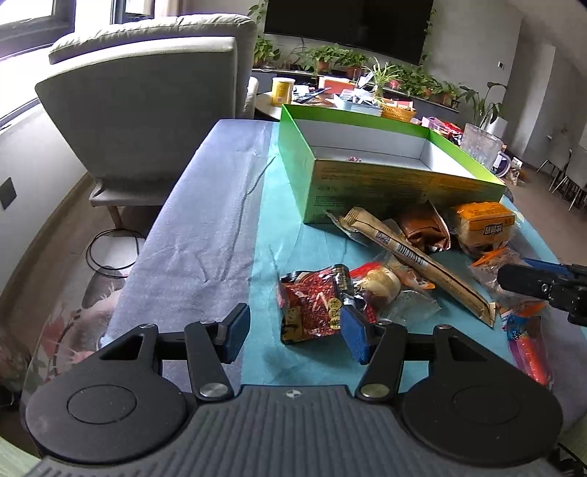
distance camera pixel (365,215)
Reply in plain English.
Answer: From the lens, pixel (365,215) is about 0.2 meters away.
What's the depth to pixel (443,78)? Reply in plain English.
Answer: Pixel (443,78) appears at a camera distance of 2.3 meters.
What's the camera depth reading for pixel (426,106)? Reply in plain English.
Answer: The distance between the lens and pixel (426,106) is 2.4 meters.
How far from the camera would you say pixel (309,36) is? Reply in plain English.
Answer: The camera depth at pixel (309,36) is 2.0 meters.
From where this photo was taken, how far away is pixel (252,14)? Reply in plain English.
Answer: In this image, the depth of pixel (252,14) is roughly 1.8 meters.
